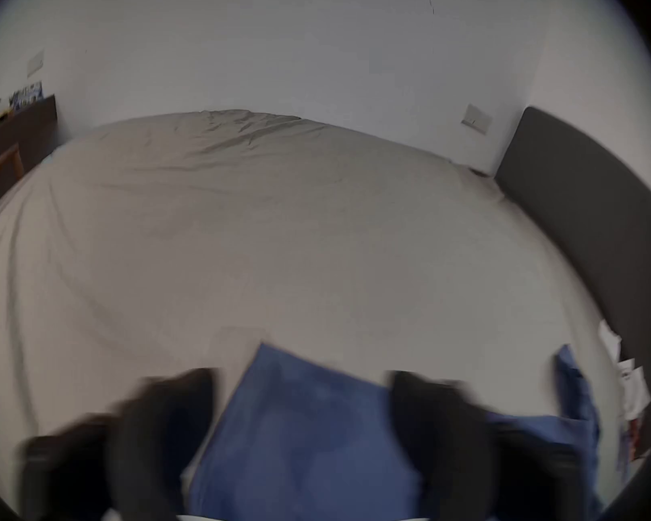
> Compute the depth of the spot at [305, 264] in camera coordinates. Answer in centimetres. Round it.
24 cm
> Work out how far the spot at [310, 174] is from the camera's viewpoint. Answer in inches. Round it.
16 in
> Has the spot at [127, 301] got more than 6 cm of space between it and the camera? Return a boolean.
true
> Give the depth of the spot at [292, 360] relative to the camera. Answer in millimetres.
164 mm
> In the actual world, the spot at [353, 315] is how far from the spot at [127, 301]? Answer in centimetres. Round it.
21 cm
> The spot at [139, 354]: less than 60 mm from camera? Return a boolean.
false
